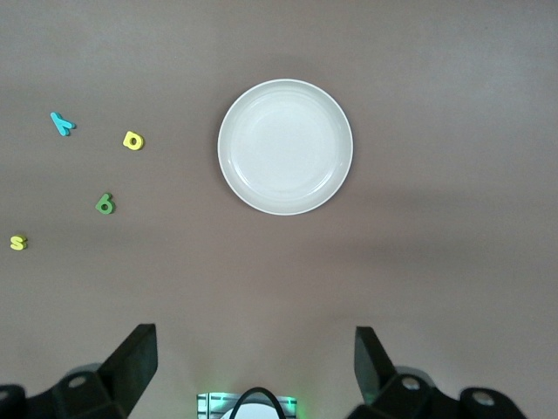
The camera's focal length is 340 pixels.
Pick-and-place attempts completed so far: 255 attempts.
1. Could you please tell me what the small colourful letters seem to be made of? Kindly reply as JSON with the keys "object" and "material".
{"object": "small colourful letters", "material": "plastic"}
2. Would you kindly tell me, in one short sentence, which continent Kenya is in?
Kenya is in Africa.
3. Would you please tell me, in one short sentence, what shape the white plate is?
The white plate is round.
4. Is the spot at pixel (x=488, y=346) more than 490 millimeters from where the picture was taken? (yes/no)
yes
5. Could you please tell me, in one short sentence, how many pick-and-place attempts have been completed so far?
So far, 255 attempts have been completed.
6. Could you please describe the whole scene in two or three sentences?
A round white plate sits on a plain greyish-brown surface, with a few small blue, yellow and green letters scattered to its left. Dark gripper parts reach in from the bottom corners, and an object with green edges and a dark curved band is partly visible between them at the bottom.
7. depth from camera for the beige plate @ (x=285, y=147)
The camera is 514 millimeters from the beige plate @ (x=285, y=147).
